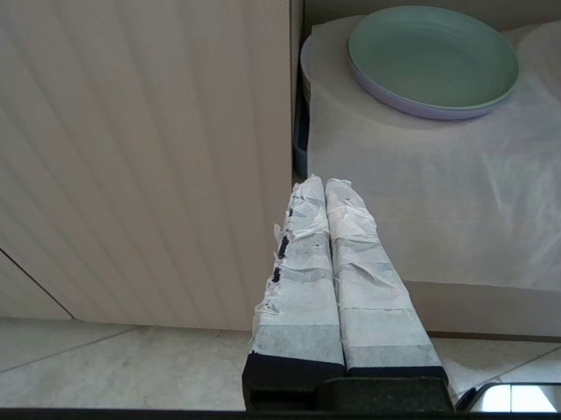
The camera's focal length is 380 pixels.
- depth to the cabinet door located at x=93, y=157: 14.6 inches
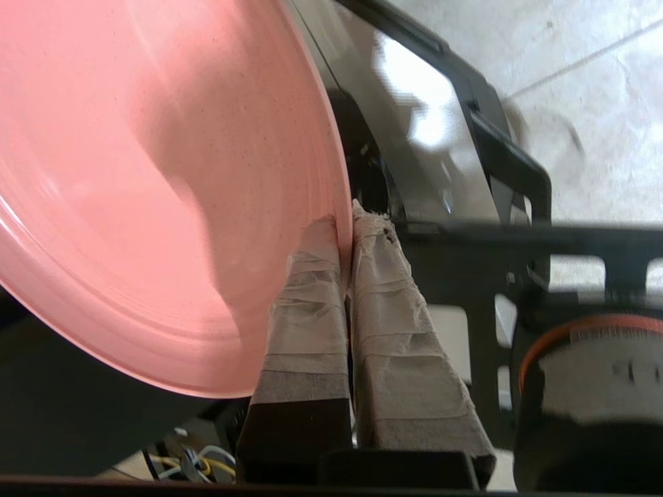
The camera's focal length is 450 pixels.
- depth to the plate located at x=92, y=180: 7.7 inches
